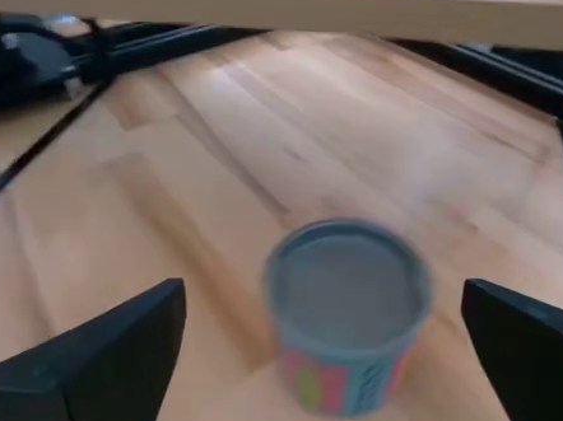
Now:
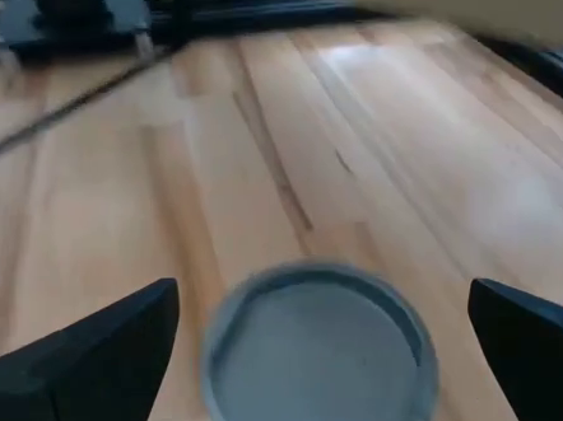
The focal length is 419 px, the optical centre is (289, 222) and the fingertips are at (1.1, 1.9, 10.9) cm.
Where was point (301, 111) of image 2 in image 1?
[241, 119]
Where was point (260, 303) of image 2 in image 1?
[289, 261]
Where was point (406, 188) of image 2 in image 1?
[350, 162]
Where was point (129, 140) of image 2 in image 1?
[96, 178]
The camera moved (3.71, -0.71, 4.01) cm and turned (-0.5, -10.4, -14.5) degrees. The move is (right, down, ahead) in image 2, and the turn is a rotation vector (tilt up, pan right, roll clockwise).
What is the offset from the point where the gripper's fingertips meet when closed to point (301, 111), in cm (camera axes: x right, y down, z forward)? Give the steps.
Same point in image 1: (241, 119)
Lens distortion: small
With the camera's turn undone = (241, 119) rotated by (0.5, 10.4, 14.5) degrees = (344, 116)
Shift in x = 344 - 301 = 43 px
Pixels from centre = 344 - 289 = 55 px
Depth = (focal length * move right - pixels from centre * move ahead) / shift = (419 * 3.71 - 55 * 4.01) / 43 = (1554.49 - 220.55) / 43 = 1333.94 / 43 = 31.0 cm
Right of the camera = (x - centre x) * depth / focal length = (301 - 289) * 31.0 / 419 = 0.9 cm
Down from the camera = (y - centre y) * depth / focal length = (111 - 222) * 31.0 / 419 = -8.2 cm
Offset = (right, down, depth) - fingertips = (0.9, -8.2, 31.0) - (1.1, 1.9, 10.9) = (-0.2, -10.1, 20.1) cm
Between the fingers? no
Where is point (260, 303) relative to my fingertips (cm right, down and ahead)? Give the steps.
Same point in image 1: (289, 261)
Lens distortion: small
With the camera's turn undone = (289, 261) rotated by (0.5, 10.4, 14.5) degrees = (356, 266)
Shift in x = 356 - 260 = 96 px
Pixels from centre = 356 - 289 = 67 px
Depth = (focal length * move right - pixels from centre * move ahead) / shift = (419 * 3.71 - 67 * 4.01) / 96 = (1554.49 - 268.67) / 96 = 1285.82 / 96 = 13.4 cm
Right of the camera = (x - centre x) * depth / focal length = (260 - 289) * 13.4 / 419 = -0.9 cm
Down from the camera = (y - centre y) * depth / focal length = (303 - 222) * 13.4 / 419 = 2.6 cm
Offset = (right, down, depth) - fingertips = (-0.9, 2.6, 13.4) - (1.1, 1.9, 10.9) = (-2.0, 0.7, 2.5) cm
Between the fingers? no
